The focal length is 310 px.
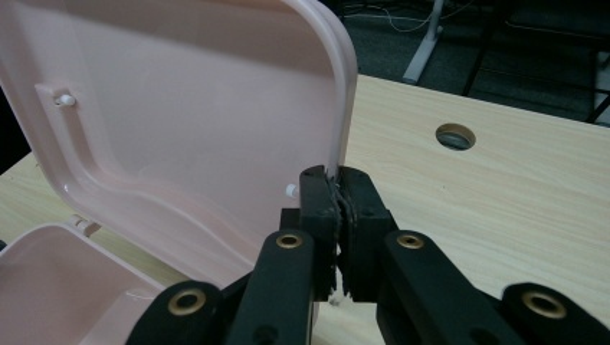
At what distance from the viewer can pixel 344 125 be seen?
0.10m

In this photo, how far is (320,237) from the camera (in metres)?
0.08

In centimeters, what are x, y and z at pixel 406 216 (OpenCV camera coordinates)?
(11.2, 4.9, 34.3)

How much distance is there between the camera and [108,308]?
0.988 feet

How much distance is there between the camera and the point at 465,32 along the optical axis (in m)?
1.66

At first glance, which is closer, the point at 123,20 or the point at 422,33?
the point at 123,20

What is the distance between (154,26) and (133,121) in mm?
71

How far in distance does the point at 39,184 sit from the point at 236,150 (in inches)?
15.37

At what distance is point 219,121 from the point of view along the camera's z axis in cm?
18.7

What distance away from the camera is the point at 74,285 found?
0.26 meters

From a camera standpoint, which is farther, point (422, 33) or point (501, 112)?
point (422, 33)

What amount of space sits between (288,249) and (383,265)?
0.076ft

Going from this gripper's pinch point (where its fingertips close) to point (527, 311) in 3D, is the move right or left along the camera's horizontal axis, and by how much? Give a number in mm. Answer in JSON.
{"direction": "right", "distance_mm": 31}

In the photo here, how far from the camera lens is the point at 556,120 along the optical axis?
41.0cm

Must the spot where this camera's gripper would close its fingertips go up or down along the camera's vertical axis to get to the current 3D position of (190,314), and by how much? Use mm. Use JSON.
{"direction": "down", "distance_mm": 19}

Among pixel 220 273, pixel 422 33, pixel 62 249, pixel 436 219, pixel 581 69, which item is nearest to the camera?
pixel 220 273

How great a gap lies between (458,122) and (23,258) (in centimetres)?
47.4

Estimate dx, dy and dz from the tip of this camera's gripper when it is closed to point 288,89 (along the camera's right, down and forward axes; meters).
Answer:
(-0.017, -0.048, 0.045)

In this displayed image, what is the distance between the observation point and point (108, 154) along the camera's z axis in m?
0.24

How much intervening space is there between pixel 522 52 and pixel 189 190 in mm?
1839

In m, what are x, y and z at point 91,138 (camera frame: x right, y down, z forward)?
(-0.165, -0.026, 0.241)

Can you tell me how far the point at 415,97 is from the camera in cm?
46.1

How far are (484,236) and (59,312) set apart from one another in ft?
1.31

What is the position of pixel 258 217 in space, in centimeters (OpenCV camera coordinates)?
(-3.0, 3.0, 20.3)

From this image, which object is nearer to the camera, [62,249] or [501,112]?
[62,249]

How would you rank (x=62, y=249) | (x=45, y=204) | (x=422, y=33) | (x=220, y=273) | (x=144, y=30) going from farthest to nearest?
(x=422, y=33) → (x=45, y=204) → (x=62, y=249) → (x=220, y=273) → (x=144, y=30)

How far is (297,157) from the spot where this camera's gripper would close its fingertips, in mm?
61
